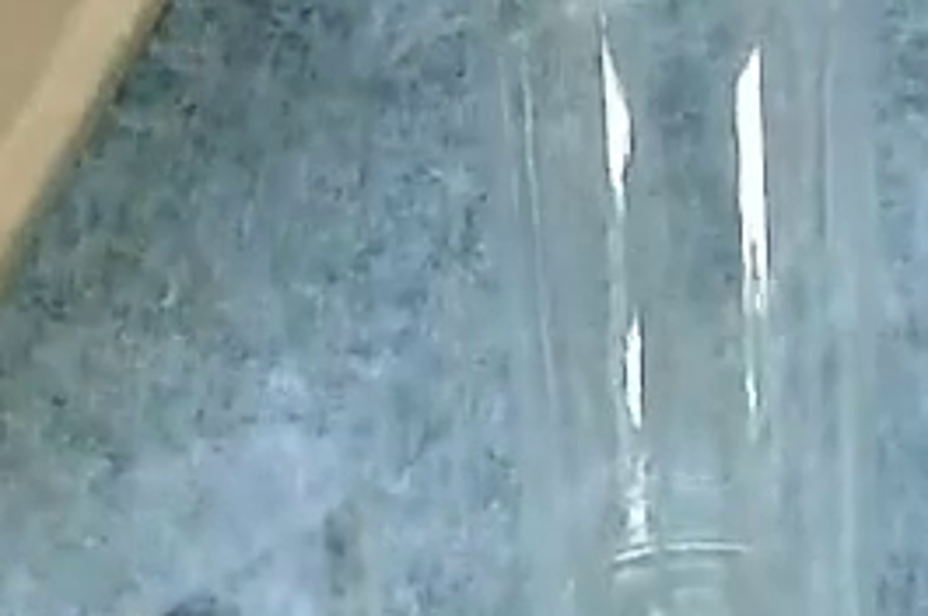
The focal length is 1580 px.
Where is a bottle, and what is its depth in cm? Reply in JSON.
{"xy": [681, 64], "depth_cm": 18.9}
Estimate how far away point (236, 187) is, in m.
0.198
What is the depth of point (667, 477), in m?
0.209
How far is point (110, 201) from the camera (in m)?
0.200
